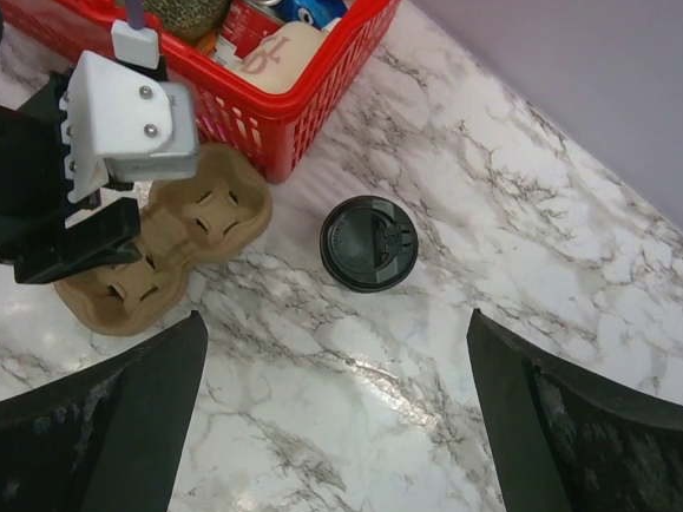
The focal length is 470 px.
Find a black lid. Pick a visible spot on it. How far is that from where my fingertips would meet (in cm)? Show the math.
Where the fingertips would meet: at (335, 326), depth ≈ 14.9 cm
Black lid: at (368, 236), depth ≈ 41.4 cm
Forward = object depth − fingertip depth = 41.4 − 14.9 = 26.5 cm
Right of the fingertips ≈ 1.8 cm
Down from the fingertips ≈ -4.5 cm
Total distance = √(forward² + right² + down²) = √(26.5² + 1.8² + (-4.5)²) = 26.9 cm
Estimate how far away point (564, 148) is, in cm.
58.7
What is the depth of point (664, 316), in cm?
55.8
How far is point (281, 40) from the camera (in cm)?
42.3
